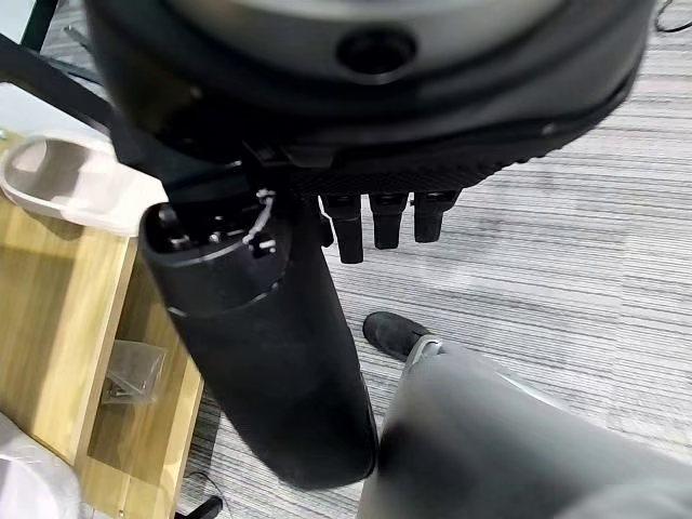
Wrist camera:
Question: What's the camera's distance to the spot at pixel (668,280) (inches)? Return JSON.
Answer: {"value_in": 18.5}

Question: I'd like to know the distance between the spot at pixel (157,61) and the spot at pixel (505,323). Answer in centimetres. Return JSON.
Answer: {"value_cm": 55.2}

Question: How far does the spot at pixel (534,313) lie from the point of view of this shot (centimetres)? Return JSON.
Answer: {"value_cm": 50.3}

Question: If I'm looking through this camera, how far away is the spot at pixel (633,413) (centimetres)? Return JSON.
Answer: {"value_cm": 45.7}

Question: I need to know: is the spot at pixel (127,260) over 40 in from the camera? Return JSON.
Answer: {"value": false}

